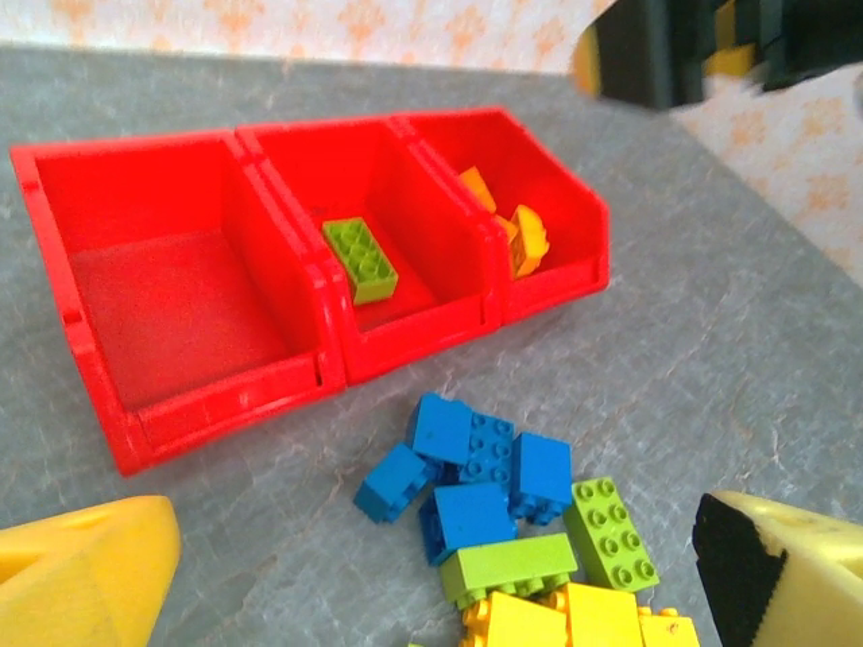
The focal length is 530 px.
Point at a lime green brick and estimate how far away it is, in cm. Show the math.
Position in the image: (534, 565)
Edges: (443, 582), (574, 557)
Apparent size = √((574 − 443)² + (582 − 557)²) = 133 px
True size ≈ 6.9 cm
Distance from the camera = focal length × true size ÷ apparent size = 530 × 6.9 ÷ 133 = 27.5 cm
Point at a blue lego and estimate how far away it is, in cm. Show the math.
Position in the image: (399, 477)
Edges: (365, 514), (419, 457)
Apparent size = √((419 − 365)² + (514 − 457)²) = 79 px
True size ≈ 4.3 cm
Distance from the camera = focal length × true size ÷ apparent size = 530 × 4.3 ÷ 79 = 28.8 cm
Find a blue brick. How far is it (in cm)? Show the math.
Position in the image: (463, 515)
Edges: (422, 531), (506, 502)
Apparent size = √((506 − 422)² + (531 − 502)²) = 89 px
True size ≈ 4.9 cm
Distance from the camera = focal length × true size ÷ apparent size = 530 × 4.9 ÷ 89 = 29.2 cm
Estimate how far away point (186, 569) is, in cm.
25.1
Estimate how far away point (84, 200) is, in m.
0.312
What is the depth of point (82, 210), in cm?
31.7
